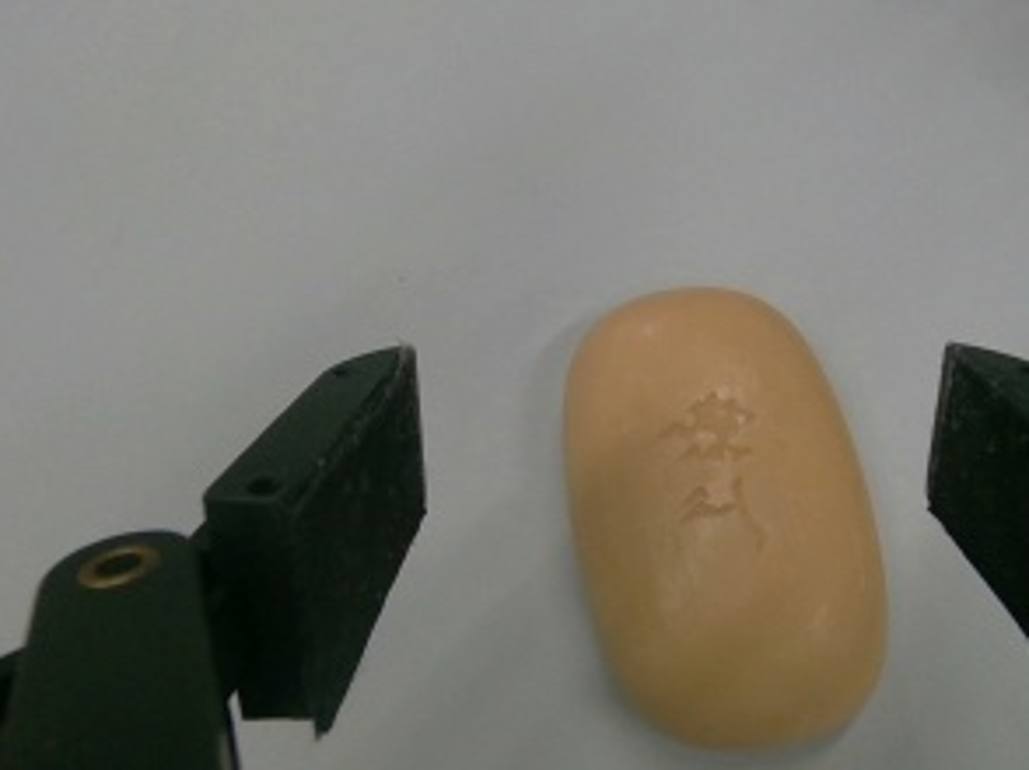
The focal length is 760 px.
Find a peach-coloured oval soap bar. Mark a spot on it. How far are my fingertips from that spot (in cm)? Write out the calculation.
Where the fingertips would meet: at (667, 393), depth ≈ 11.2 cm
Peach-coloured oval soap bar: at (726, 530), depth ≈ 13.5 cm
Forward = object depth - fingertip depth = 13.5 - 11.2 = 2.3 cm
Right of the fingertips ≈ 1.3 cm
Down from the fingertips ≈ 2.6 cm
Distance = sqrt(forward^2 + right^2 + down^2) = sqrt(2.3^2 + 1.3^2 + 2.6^2) = 3.7 cm
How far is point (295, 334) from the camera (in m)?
0.186
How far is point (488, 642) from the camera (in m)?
0.151
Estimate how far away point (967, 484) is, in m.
0.092
